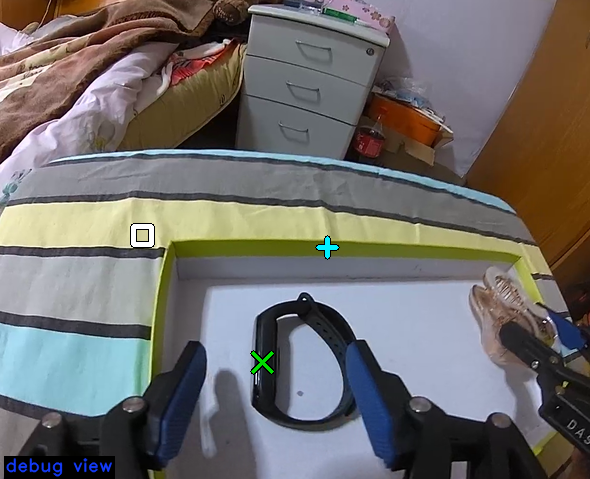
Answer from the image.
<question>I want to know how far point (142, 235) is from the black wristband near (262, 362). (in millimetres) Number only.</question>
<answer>113</answer>
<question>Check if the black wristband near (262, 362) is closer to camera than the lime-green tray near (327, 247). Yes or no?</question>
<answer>Yes.</answer>
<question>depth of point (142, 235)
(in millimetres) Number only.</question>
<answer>171</answer>
